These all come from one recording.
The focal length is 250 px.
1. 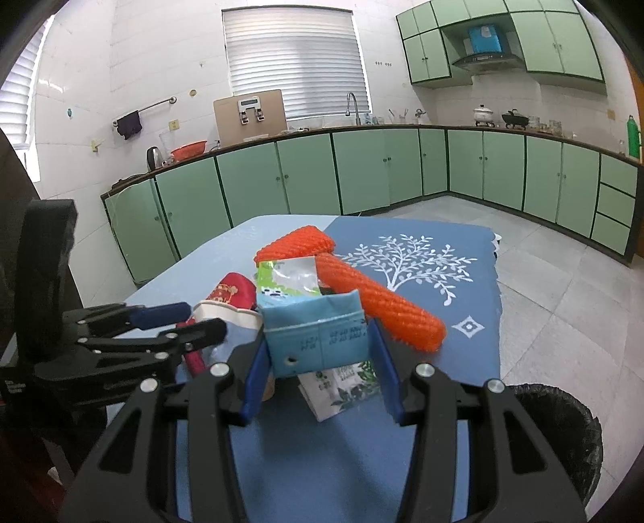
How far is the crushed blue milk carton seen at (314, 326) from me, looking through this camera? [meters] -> 0.107 m
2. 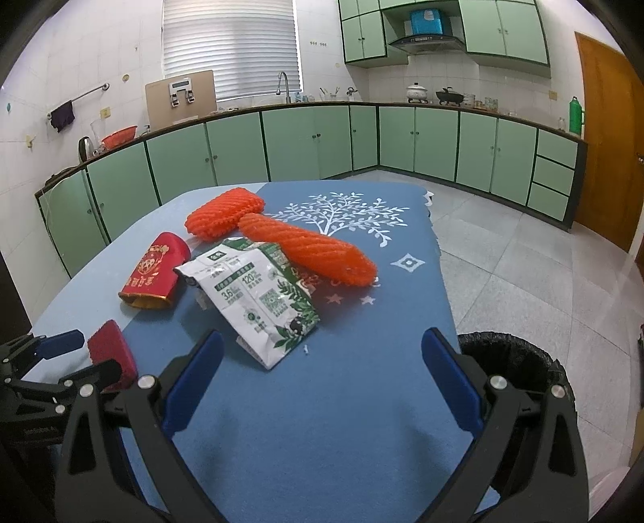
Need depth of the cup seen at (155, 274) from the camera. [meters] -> 0.196 m
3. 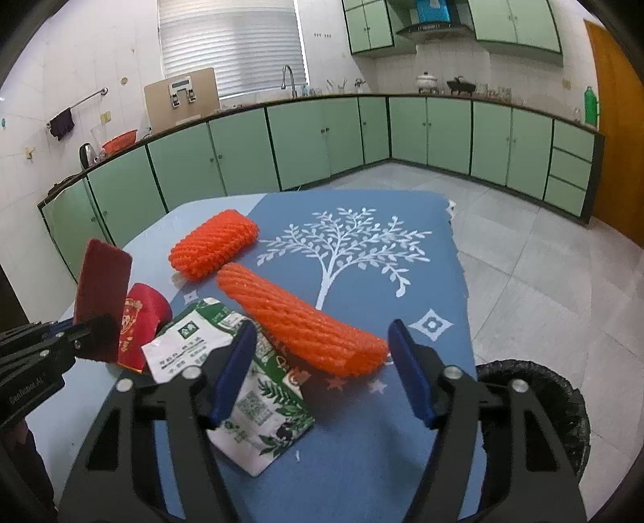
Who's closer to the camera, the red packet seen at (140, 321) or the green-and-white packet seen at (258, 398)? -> the green-and-white packet
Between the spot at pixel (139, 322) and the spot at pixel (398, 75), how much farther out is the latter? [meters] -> 2.046 m
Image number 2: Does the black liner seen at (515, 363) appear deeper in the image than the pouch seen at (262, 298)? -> yes
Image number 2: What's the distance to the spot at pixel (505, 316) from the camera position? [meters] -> 0.752 m
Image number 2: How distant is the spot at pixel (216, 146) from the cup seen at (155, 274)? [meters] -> 1.604 m
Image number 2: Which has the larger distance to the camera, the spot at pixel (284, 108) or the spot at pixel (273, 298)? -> the spot at pixel (284, 108)
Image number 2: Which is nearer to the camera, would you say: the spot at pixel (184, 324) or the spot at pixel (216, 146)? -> the spot at pixel (184, 324)
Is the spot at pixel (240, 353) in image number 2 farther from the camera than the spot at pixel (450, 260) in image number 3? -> no
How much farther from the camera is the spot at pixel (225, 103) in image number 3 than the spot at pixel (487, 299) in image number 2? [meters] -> 0.727 m
